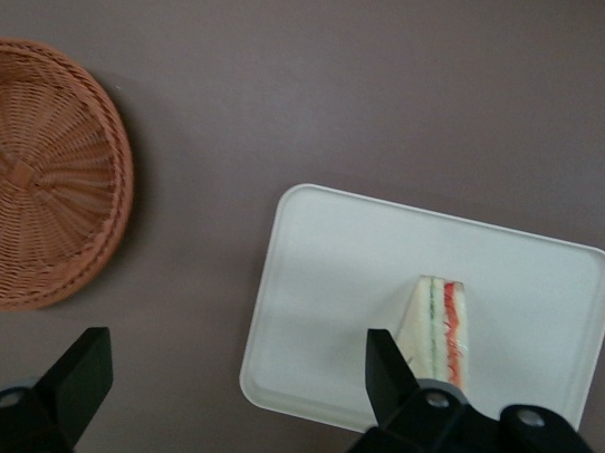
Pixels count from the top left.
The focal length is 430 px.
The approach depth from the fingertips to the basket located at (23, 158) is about 0.348 metres.
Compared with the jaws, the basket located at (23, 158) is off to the left.
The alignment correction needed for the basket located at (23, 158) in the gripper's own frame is 0.276 metres left and 0.038 metres up.
